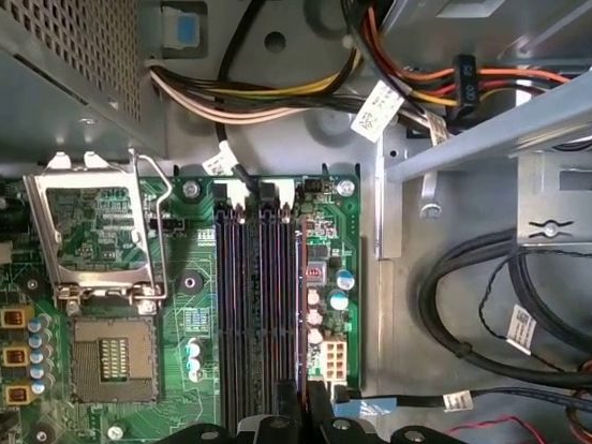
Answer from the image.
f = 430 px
estimated depth of the empty processor socket at x=113, y=365	8 inches
